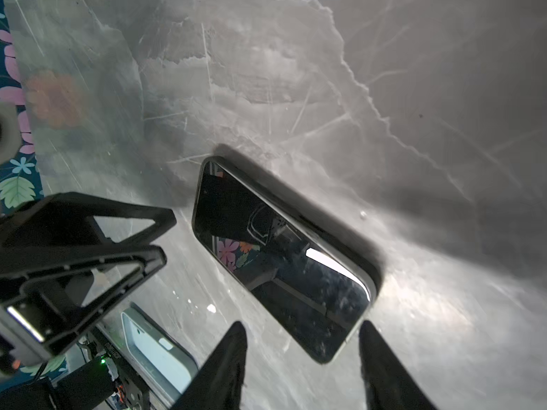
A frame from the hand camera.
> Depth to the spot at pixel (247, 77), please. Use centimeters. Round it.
It's about 16 centimeters away.
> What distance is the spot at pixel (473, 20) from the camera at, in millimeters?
The spot at pixel (473, 20) sits about 85 millimeters away.
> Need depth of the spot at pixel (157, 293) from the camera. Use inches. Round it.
It's roughly 12 inches from the lens.
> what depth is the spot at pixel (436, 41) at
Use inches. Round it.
Around 4 inches.
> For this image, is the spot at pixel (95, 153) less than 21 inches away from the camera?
yes
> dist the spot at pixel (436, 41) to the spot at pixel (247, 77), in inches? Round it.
About 4 inches, straight-line.
